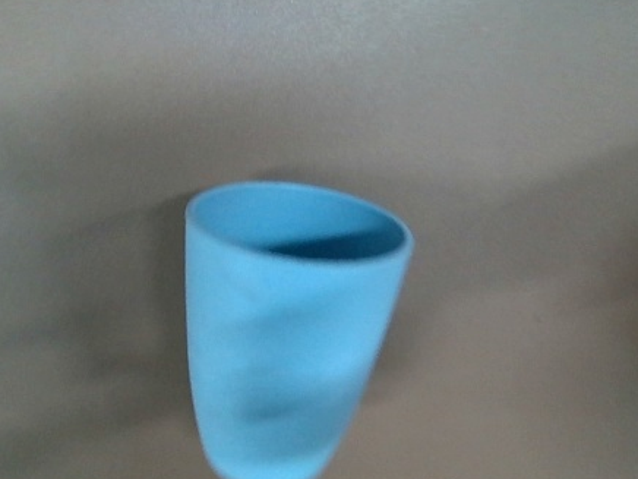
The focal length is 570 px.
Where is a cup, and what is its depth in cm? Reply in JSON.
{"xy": [294, 265], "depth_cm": 16.4}
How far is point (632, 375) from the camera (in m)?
0.267
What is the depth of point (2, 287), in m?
0.230
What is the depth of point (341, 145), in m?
0.216
